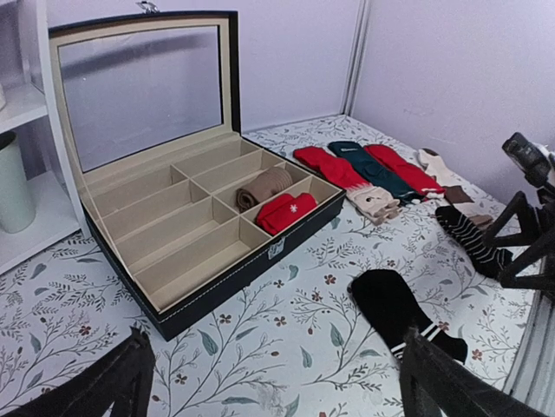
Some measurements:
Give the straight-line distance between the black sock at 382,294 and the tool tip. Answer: 11.5 inches
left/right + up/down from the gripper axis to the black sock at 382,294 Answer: right 5.3 inches / down 6.4 inches
